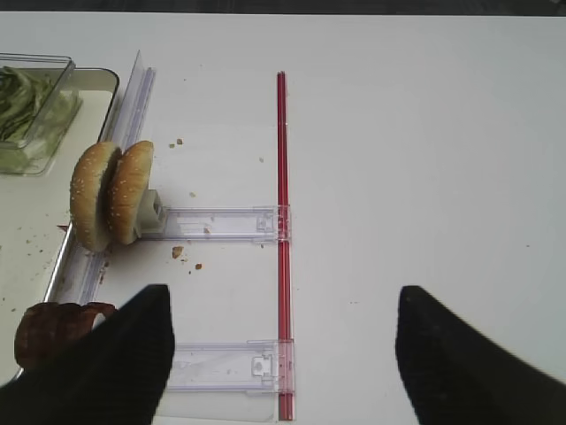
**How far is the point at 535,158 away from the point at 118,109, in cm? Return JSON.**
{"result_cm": 45.3}

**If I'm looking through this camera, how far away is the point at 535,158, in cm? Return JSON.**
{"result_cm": 46.4}

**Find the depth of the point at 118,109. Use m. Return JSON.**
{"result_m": 0.477}

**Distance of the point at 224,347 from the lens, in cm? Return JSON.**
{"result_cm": 33.2}

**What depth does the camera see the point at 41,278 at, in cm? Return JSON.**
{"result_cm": 35.8}

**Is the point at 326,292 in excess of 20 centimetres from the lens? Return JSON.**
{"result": true}

